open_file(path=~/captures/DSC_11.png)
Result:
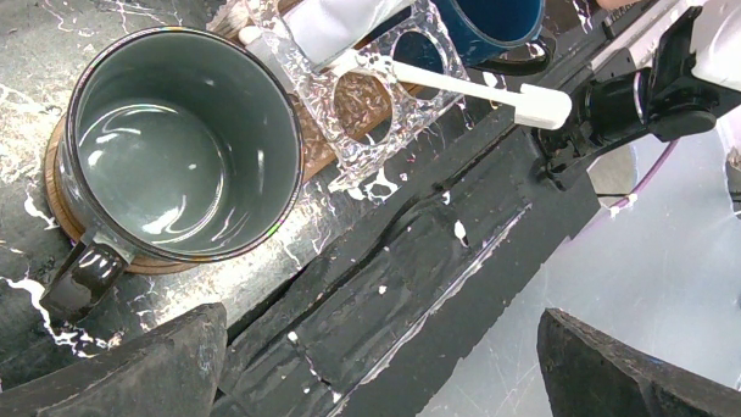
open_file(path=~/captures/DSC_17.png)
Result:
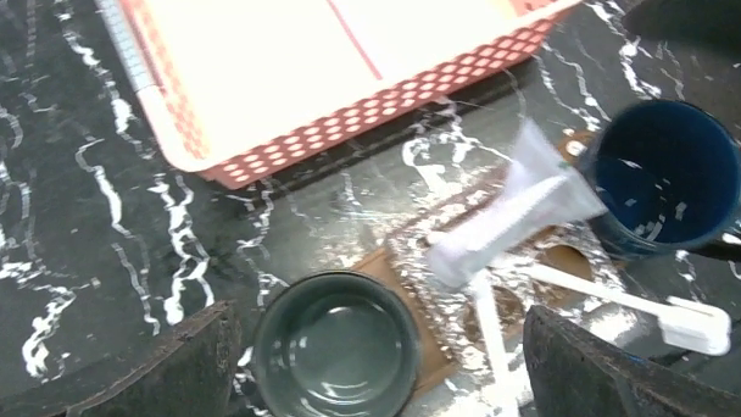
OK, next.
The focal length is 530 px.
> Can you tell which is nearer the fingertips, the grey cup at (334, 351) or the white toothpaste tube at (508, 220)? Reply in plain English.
Should be the white toothpaste tube.
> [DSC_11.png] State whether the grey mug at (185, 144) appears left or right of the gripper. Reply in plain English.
Left for the grey mug at (185, 144).
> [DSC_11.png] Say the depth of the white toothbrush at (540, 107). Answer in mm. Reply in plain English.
The camera is 273mm from the white toothbrush at (540, 107).
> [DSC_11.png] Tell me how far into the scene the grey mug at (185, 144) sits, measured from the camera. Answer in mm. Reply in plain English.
About 272mm.
